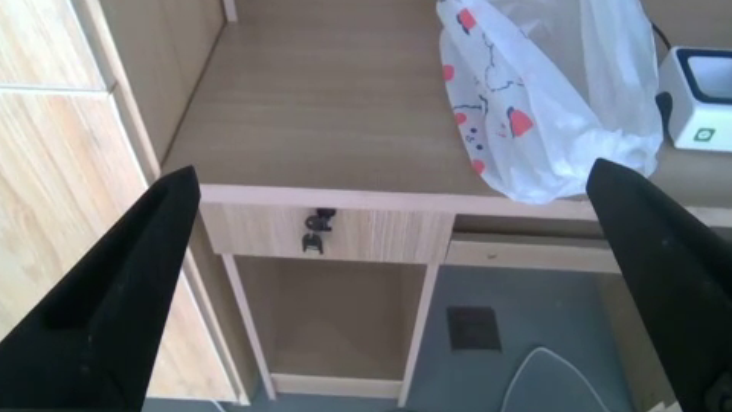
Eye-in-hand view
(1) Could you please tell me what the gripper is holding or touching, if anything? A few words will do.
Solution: Nothing, as far as can be seen.
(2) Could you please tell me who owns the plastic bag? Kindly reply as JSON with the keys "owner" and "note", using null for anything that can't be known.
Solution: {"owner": null, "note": "The photo doesn't show who owns the plastic bag."}
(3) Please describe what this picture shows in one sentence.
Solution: Between two black gripper fingers, a wooden desk is seen from above, with a white patterned plastic bag and a white device with a dark-rimmed top on it, and a drawer with a key in its lock above an open compartment.
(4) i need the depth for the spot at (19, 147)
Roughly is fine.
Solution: ~0.48 m.
